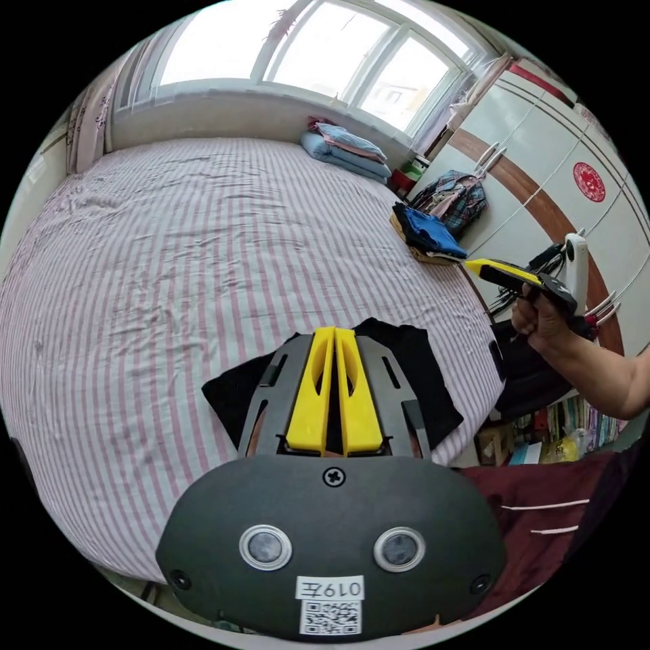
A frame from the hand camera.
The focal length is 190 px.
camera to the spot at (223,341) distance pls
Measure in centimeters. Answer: 35.6
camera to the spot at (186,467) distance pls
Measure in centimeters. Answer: 22.5
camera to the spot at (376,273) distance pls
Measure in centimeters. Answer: 63.2
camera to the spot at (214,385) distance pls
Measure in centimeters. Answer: 28.7
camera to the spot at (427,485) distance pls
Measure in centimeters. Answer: 4.2
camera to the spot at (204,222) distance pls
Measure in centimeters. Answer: 46.5
